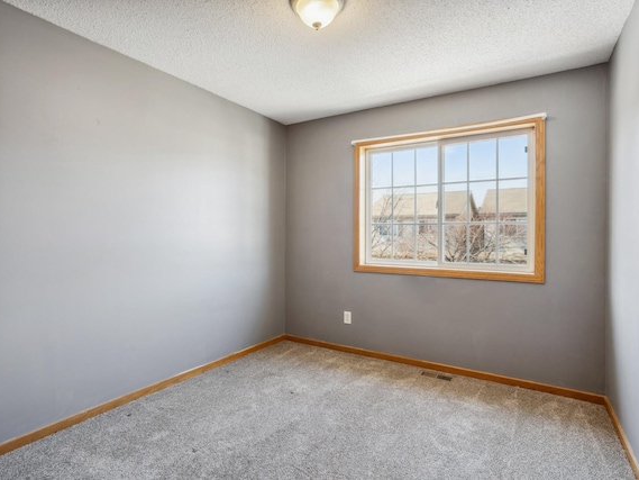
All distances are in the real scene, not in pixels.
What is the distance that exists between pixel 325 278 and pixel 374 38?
2.26 metres

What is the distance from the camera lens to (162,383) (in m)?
2.75

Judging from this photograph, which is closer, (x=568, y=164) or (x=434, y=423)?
(x=434, y=423)

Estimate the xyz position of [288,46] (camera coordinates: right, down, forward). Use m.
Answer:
(-0.20, -1.23, 2.36)

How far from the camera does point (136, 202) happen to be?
2579 millimetres

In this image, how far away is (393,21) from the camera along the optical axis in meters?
2.10

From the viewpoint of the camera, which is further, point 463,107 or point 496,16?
point 463,107

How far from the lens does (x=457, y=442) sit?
210 cm

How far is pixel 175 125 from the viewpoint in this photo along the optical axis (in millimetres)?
2856

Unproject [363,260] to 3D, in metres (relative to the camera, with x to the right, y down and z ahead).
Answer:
(0.43, 0.20, 3.65)

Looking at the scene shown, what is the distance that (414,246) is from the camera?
11.4 ft

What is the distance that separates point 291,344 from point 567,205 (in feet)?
9.05

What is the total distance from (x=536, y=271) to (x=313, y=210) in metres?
2.06

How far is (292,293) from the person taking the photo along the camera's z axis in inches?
159

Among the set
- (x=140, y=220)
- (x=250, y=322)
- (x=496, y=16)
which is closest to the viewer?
(x=496, y=16)

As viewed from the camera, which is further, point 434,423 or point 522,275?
point 522,275

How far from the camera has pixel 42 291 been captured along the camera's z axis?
2.07m

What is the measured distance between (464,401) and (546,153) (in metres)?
1.90

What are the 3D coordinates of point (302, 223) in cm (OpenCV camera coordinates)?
(-19, -18, 396)

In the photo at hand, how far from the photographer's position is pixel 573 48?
7.92 ft

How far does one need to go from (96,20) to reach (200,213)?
146cm

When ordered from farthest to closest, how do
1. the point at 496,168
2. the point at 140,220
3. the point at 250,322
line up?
the point at 250,322 → the point at 496,168 → the point at 140,220

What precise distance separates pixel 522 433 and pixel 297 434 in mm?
1324
